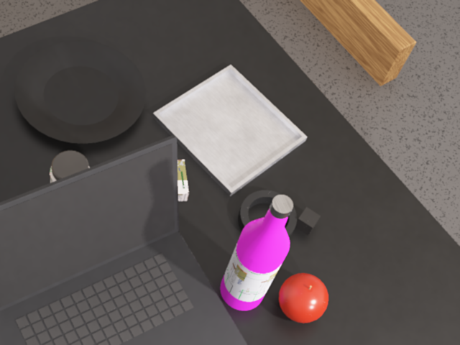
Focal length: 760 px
Operator: Q: distance between the cube located at column 307, row 221 and the laptop located at column 106, row 261?
Robot: Approximately 0.36 meters.
Operator: Q: distance between the spot at column 97, row 179 and the tray located at column 229, row 129?
Robot: Approximately 0.41 meters.
Operator: Q: distance between the bottle located at column 257, row 256 and the spot at column 59, row 280?
Robot: Approximately 0.34 meters.
